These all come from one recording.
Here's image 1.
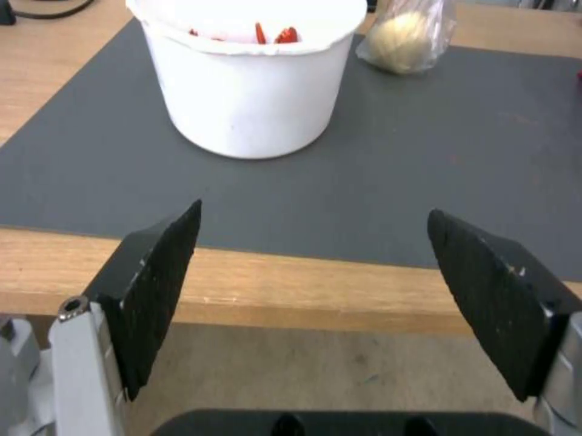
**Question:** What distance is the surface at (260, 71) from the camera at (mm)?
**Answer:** 229

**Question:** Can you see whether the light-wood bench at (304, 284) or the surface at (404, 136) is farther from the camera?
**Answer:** surface at (404, 136)

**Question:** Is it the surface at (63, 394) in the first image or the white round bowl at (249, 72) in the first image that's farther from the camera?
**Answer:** white round bowl at (249, 72) in the first image

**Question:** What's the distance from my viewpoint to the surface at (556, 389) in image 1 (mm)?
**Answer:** 76

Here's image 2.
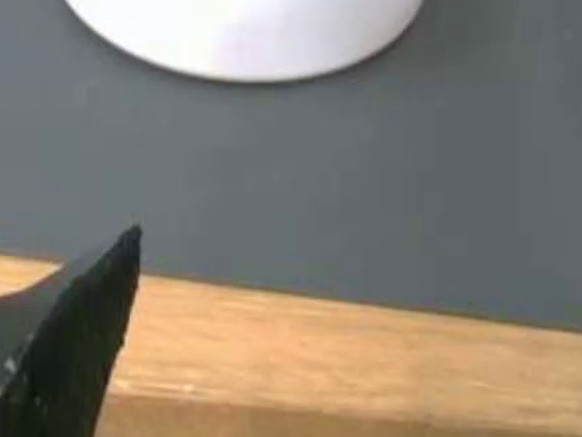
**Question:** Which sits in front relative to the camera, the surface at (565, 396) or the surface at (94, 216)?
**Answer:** surface at (565, 396)

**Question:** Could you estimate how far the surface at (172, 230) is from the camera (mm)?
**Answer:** 235

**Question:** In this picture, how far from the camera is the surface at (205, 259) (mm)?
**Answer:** 228

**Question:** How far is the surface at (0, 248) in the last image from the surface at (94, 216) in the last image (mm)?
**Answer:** 31

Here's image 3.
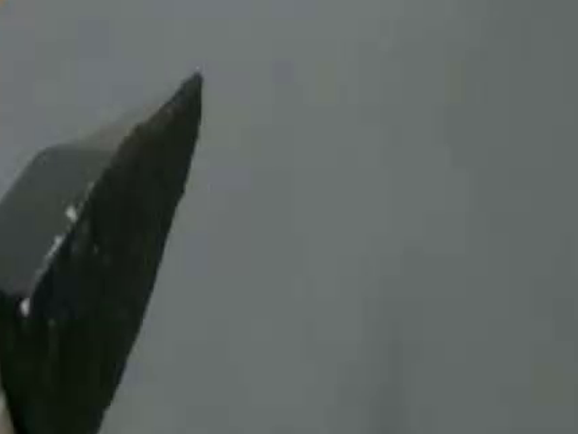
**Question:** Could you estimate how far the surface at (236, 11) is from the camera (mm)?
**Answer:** 397

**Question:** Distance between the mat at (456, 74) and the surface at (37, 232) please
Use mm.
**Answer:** 315

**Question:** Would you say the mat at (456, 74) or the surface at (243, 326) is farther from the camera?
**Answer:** mat at (456, 74)

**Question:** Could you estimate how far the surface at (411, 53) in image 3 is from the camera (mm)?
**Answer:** 382

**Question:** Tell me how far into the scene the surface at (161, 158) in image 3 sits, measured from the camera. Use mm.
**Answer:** 119

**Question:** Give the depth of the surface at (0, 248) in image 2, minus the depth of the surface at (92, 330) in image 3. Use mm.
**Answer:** 126

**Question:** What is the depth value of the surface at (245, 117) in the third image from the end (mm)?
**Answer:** 256

